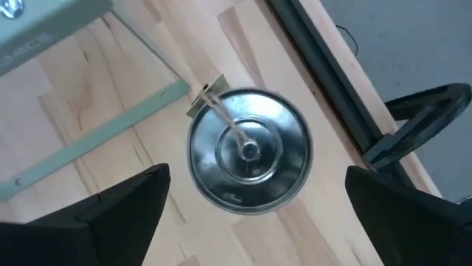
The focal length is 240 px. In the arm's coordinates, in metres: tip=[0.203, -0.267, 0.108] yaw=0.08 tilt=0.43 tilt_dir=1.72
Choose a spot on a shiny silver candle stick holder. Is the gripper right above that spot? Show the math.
Shiny silver candle stick holder: pixel (249, 150)
Going straight down, the gripper lands at: (256, 170)
Error right in the image ≈ -0.004 m
Error up in the image ≈ 0.011 m
Image right, in the arm's axes = (cos(yaw), sin(yaw)) = (cos(0.08), sin(0.08)) = (0.997, 0.080)
Image up, in the arm's axes = (-sin(yaw), cos(yaw)) = (-0.080, 0.997)
Move = error right · image right + error up · image up = -0.004 · (0.997, 0.080) + 0.011 · (-0.080, 0.997) = (-0.005, 0.011) m
Target = tip + move = (0.203, -0.267) + (-0.005, 0.011) = (0.198, -0.256) m
Length of the move = √((-0.005)² + 0.011²) = 0.012 m
Lined up (within 0.02 m)? 0.012 < 0.02, so yes
